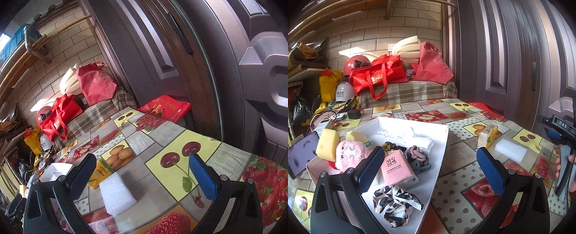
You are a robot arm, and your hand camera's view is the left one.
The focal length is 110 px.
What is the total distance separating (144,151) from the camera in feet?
0.876

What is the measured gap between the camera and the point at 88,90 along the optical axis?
0.706 m

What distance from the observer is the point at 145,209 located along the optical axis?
13.0 cm

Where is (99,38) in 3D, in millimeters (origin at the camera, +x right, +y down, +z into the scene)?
(-375, -722, 701)

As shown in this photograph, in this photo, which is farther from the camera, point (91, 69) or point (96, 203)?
point (91, 69)

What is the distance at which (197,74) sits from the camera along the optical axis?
0.270 meters

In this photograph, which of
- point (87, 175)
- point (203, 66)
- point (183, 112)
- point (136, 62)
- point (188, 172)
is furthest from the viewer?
point (136, 62)

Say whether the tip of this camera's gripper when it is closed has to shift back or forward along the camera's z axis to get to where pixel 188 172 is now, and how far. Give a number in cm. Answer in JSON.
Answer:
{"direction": "forward", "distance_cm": 2.8}

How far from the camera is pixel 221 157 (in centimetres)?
14.2

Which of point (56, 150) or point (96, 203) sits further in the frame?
point (56, 150)

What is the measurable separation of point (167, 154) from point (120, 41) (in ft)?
2.744

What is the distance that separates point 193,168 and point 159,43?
0.625 m

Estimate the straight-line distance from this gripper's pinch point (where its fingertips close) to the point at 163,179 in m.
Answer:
0.082

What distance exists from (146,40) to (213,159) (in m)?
0.720

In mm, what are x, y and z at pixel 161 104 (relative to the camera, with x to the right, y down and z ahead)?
(124, -120, 729)

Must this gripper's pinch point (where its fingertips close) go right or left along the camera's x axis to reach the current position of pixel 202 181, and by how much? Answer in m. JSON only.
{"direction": "right", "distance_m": 0.048}

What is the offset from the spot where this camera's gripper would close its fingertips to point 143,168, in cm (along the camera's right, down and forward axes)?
(0.1, 6.0, 9.0)

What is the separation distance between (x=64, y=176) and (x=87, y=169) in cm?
2.4

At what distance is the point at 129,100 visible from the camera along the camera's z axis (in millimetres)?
790

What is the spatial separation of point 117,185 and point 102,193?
38 mm

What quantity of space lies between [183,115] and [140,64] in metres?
0.502

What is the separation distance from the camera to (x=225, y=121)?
298mm

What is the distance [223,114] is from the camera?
28.6 cm

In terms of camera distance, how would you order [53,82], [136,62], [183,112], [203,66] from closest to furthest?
[203,66], [183,112], [136,62], [53,82]

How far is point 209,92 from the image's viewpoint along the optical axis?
10.56 inches

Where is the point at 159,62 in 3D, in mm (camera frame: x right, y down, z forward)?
(107, -366, 610)

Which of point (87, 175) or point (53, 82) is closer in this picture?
point (87, 175)
